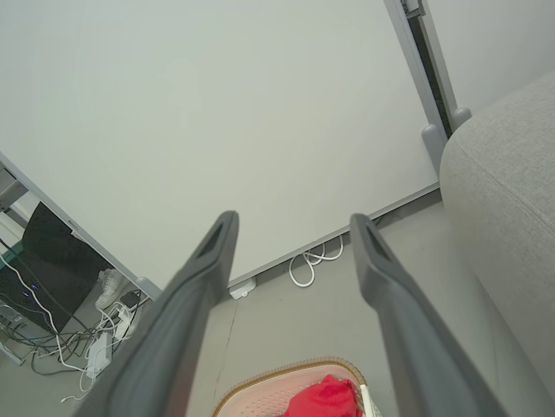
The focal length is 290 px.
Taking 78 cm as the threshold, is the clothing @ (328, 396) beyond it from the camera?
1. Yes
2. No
2

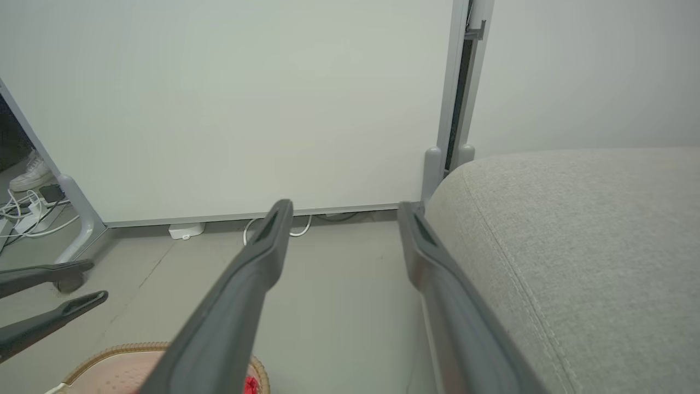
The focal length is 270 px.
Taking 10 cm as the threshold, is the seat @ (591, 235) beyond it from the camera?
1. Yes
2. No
1

